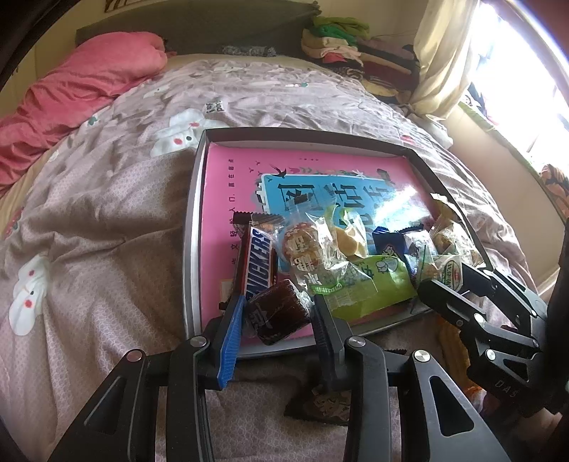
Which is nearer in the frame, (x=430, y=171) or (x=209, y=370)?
(x=209, y=370)

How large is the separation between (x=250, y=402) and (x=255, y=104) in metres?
0.441

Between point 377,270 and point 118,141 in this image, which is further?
point 118,141

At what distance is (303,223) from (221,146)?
6.17 inches

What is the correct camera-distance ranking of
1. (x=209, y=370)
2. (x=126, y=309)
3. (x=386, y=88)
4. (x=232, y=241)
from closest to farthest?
(x=209, y=370)
(x=126, y=309)
(x=232, y=241)
(x=386, y=88)

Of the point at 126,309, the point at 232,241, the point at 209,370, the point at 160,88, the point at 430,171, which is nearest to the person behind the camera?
the point at 209,370

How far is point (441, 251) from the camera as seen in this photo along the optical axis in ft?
0.546

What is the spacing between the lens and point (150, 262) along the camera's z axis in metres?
0.143

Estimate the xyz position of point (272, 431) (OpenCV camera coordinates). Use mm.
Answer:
(-4, 113, 95)

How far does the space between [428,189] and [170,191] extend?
0.317 m

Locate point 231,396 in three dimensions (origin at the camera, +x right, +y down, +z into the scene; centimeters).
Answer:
(-2.7, 8.6, 9.8)

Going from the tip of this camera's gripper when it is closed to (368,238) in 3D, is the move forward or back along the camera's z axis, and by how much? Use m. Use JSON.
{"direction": "forward", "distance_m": 0.053}

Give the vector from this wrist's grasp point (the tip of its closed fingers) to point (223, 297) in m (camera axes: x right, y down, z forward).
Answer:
(-0.038, 0.001, 0.010)

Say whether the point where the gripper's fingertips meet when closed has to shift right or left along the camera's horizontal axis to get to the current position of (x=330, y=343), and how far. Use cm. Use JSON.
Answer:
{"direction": "right", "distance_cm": 2.0}

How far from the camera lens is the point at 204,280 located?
14.4 centimetres

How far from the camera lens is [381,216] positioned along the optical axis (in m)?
0.210

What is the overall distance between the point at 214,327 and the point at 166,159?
0.614 ft

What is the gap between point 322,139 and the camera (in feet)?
0.825

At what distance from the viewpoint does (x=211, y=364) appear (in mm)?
69

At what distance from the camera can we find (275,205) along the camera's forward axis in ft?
0.650

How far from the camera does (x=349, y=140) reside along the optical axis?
257 millimetres

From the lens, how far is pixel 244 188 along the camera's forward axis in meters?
0.203

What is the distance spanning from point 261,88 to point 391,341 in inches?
22.26

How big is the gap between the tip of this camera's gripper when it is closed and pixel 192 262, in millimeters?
62

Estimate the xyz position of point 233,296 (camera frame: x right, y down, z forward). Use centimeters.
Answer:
(-2.6, 3.0, 11.8)

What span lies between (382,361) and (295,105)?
18.73 inches

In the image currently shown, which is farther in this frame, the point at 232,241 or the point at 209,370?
the point at 232,241
